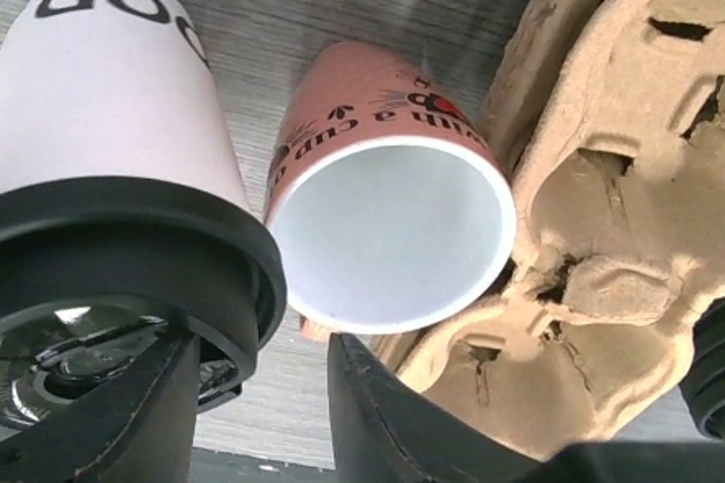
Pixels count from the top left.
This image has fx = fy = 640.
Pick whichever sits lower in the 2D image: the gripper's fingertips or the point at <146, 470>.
The point at <146, 470>.
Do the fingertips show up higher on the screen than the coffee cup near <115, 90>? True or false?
False.
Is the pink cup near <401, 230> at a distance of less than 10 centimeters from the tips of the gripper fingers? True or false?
True.
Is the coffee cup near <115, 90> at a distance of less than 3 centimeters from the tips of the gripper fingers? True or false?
False.
